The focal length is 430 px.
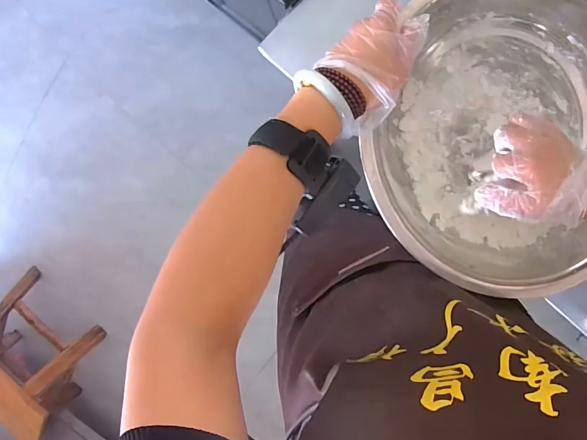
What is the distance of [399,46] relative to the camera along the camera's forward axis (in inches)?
12.54

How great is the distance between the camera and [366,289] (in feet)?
1.37

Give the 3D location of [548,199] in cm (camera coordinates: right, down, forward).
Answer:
(21.9, -1.8, 32.1)

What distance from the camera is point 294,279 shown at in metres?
0.55

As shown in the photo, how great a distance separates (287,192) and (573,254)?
33.2 centimetres

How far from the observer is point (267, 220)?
0.29 metres

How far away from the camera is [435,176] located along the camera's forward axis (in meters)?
0.46

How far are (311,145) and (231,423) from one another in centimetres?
19.5

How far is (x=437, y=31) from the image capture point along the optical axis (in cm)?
41.3

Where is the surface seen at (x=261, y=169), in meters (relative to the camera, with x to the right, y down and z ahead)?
(-0.023, -0.033, 0.285)

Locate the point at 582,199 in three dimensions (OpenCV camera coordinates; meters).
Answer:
(0.245, -0.017, 0.302)

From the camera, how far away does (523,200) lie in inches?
13.50

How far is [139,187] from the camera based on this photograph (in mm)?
1330

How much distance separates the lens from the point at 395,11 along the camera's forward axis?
1.075 ft
